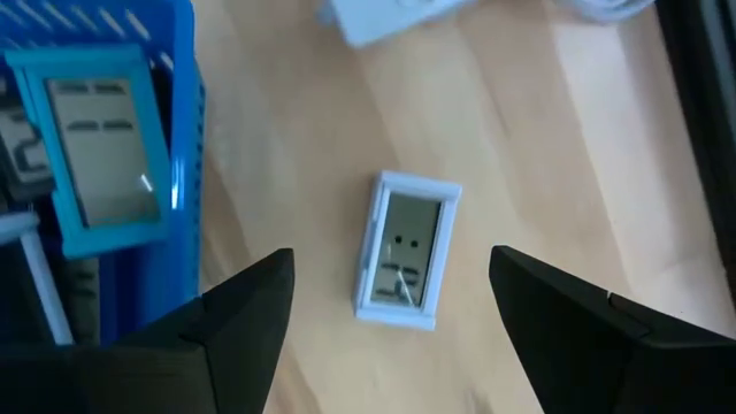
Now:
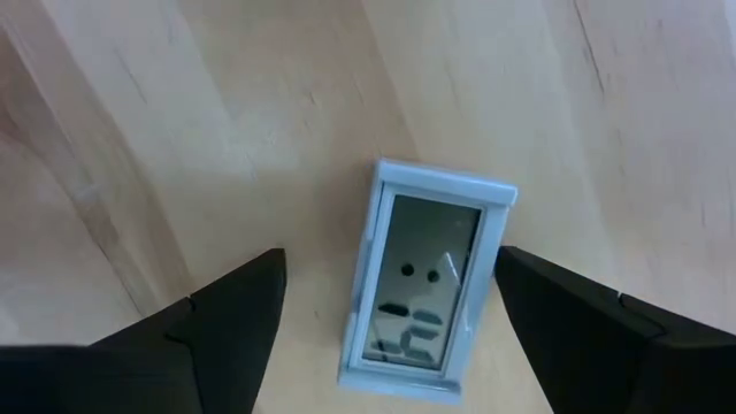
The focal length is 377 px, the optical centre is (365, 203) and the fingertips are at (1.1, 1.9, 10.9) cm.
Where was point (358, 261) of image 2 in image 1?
[365, 235]
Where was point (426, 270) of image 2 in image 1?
[409, 240]
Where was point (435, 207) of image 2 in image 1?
[413, 200]
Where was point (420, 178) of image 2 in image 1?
[405, 182]
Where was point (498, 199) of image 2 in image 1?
[452, 193]
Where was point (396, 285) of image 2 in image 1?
[391, 250]
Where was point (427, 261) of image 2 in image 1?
[410, 234]
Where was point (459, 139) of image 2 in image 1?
[427, 161]
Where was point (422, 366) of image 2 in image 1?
[408, 305]
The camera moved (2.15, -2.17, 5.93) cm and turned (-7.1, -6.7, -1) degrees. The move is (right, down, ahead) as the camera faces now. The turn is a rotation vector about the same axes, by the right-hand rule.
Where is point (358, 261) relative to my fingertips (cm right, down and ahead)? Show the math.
Same point in image 1: (365, 235)
Lens distortion: small
With the camera's turn undone = (365, 235) rotated by (7.1, 6.7, 1) degrees = (409, 189)
Disparity in y = 189 - 261 = -72 px
Pixels from centre = 189 - 203 = -14 px
Depth = (focal length * move down - pixels from centre * move ahead) / disparity = (377 * (-2.17) - (-14) * 5.93) / (-72) = (-818.09 - (-83.02)) / (-72) = -735.07 / (-72) = 10.2 cm
Right of the camera = (x - centre x) * depth / focal length = (358 - 365) * 10.2 / 377 = -0.2 cm
Down from the camera = (y - centre y) * depth / focal length = (261 - 203) * 10.2 / 377 = 1.6 cm
From the fingertips = (right, down, depth) - fingertips = (-0.2, 1.6, 10.2) - (1.1, 1.9, 10.9) = (-1.3, -0.3, -0.7) cm
Is that point where the fingertips would close? yes
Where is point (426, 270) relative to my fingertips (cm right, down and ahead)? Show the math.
Same point in image 1: (409, 240)
Lens distortion: small
With the camera's turn undone = (409, 240) rotated by (7.1, 6.7, 1) degrees = (454, 195)
Disparity in y = 195 - 270 = -75 px
Pixels from centre = 195 - 203 = -8 px
Depth = (focal length * move down - pixels from centre * move ahead) / disparity = (377 * (-2.17) - (-8) * 5.93) / (-75) = (-818.09 - (-47.44)) / (-75) = -770.65 / (-75) = 10.3 cm
Right of the camera = (x - centre x) * depth / focal length = (426 - 365) * 10.3 / 377 = 1.7 cm
Down from the camera = (y - centre y) * depth / focal length = (270 - 203) * 10.3 / 377 = 1.8 cm
From the fingertips = (right, down, depth) - fingertips = (1.7, 1.8, 10.3) - (1.1, 1.9, 10.9) = (0.6, -0.1, -0.6) cm
Is that point where the fingertips would close? yes
